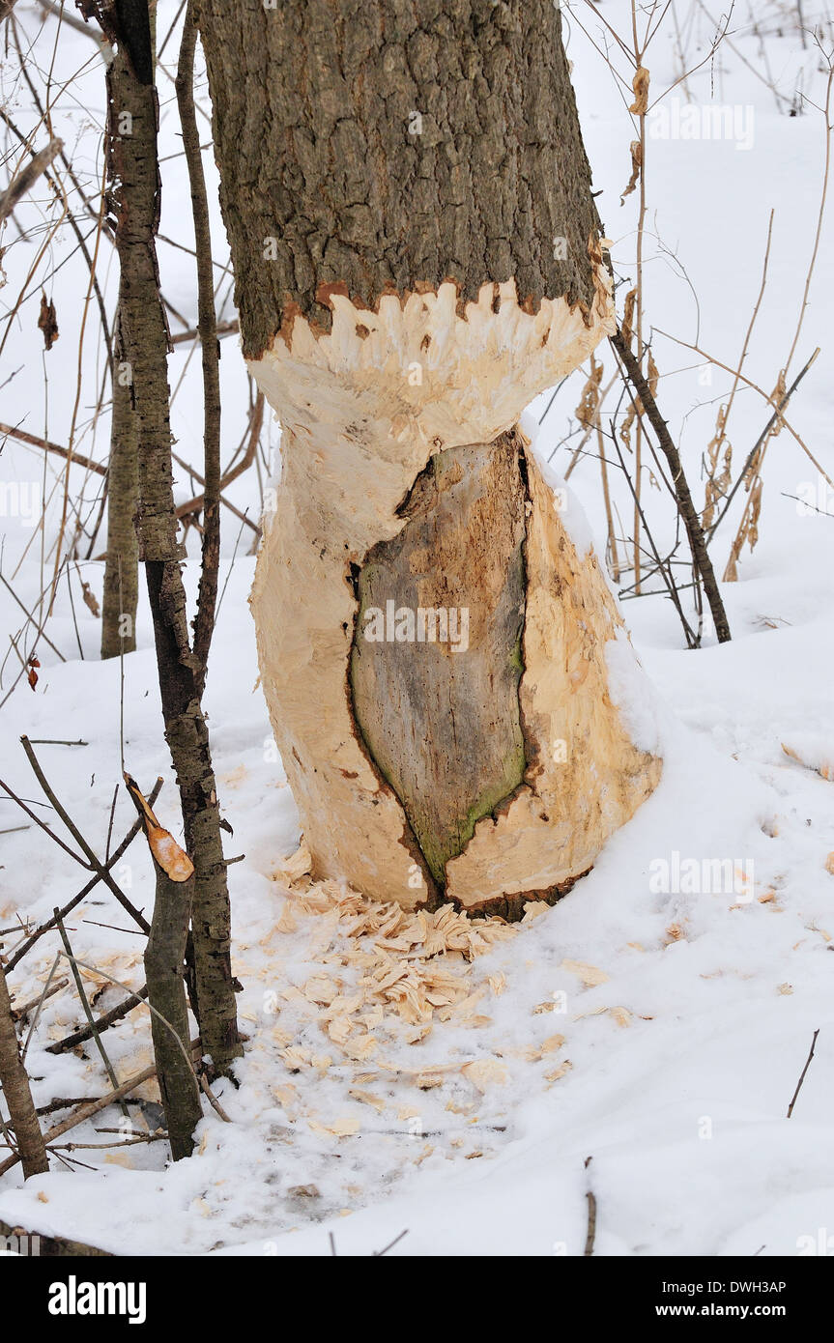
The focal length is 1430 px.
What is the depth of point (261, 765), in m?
2.119
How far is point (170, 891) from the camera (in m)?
1.321
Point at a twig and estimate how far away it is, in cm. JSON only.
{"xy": [678, 488], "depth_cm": 225.0}
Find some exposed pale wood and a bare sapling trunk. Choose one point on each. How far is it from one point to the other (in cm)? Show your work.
Exposed pale wood: at (358, 515), depth ≈ 157.2 cm
Bare sapling trunk: at (171, 981), depth ≈ 133.3 cm
Gap across the image ≈ 48.8 cm
Depth gap = 157.2 - 133.3 = 23.9 cm
Straight-line distance = √(gap across the image² + depth gap²) = √(48.8² + 23.9²) = 54.3 cm
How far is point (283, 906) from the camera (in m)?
1.786
